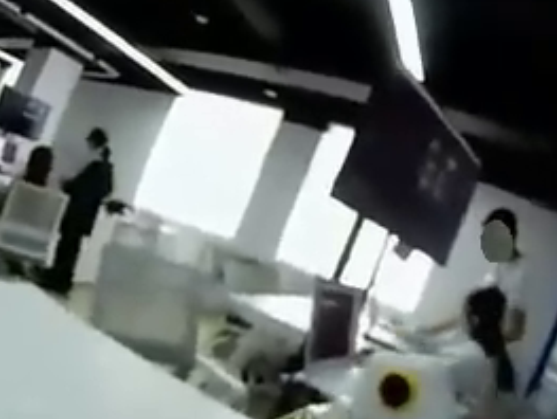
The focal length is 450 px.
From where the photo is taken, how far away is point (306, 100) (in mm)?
5216

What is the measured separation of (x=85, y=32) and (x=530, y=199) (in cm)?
588.3

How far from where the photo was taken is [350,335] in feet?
4.039

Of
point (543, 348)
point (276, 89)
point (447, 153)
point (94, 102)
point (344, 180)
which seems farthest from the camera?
point (94, 102)

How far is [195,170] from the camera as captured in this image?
225.36 inches

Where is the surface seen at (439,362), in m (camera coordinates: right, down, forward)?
(0.095, 0.091, 0.244)

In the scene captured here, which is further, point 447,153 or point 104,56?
point 104,56

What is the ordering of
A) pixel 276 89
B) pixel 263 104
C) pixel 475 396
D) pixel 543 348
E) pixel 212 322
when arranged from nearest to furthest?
pixel 475 396
pixel 212 322
pixel 543 348
pixel 276 89
pixel 263 104

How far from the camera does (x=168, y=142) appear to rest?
590.9 centimetres

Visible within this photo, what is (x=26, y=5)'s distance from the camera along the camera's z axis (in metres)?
4.429

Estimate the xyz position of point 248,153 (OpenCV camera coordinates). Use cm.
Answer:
(-37.3, -70.0, 559.2)

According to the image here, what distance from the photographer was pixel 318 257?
506.1 cm

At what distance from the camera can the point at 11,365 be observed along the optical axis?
0.701 m

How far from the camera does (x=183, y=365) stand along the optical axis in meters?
1.639

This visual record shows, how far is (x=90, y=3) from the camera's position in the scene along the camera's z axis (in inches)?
162.10

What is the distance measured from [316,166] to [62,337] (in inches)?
179.39

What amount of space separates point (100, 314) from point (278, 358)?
3.581 feet

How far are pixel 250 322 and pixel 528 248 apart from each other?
125.56 inches

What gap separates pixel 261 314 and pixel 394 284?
241.8 cm

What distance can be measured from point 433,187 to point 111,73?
6182 millimetres

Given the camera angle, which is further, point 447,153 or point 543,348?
point 543,348

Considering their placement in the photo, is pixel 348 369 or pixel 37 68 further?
pixel 37 68

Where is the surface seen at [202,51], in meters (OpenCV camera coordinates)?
(-0.886, -1.801, 4.862)
